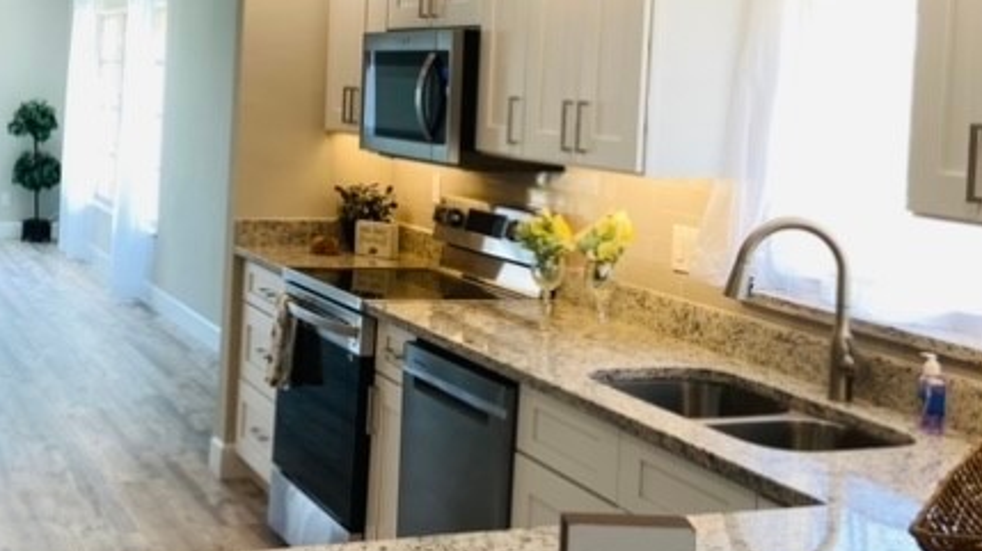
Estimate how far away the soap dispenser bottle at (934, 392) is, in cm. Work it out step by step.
Opposite edges: (932, 352), (932, 432)
Real size ≈ 16.9 cm
Size in the image = 432 - 352 = 80 px
Focal length ≈ 1350 px
Depth = focal length * real size / size in the image = 1350 * 16.9 / 80 = 285.2 cm
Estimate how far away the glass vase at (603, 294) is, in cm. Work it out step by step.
Opposite edges: (608, 263), (601, 319)
Real size ≈ 16.0 cm
Size in the image = sqrt((608 - 601)^2 + (319 - 263)^2) = 56 px
Depth = focal length * real size / size in the image = 1350 * 16.0 / 56 = 385.7 cm
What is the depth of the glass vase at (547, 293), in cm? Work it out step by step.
Opposite edges: (548, 262), (548, 324)
Real size ≈ 17.9 cm
Size in the image = 324 - 262 = 62 px
Depth = focal length * real size / size in the image = 1350 * 17.9 / 62 = 389.8 cm
